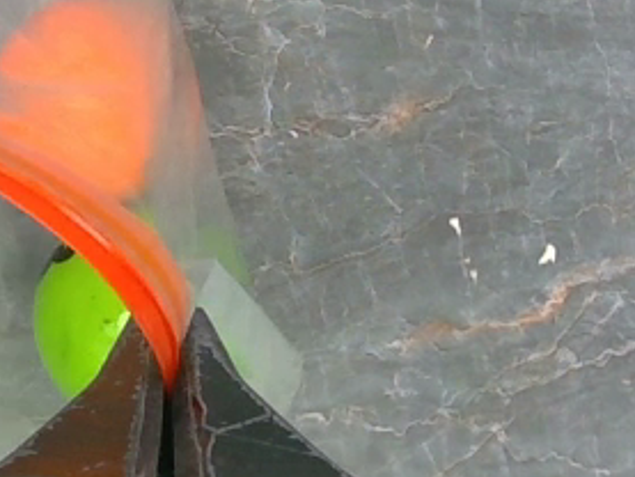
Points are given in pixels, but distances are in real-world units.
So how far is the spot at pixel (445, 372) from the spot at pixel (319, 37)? 16.1 cm
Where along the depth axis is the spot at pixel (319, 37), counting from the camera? 40.7 cm
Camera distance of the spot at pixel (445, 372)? 41.7 cm
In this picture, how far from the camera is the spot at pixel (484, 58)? 43.0 cm
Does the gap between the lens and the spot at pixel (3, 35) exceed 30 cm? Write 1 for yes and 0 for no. 1
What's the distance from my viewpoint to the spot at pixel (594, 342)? 43.9 cm
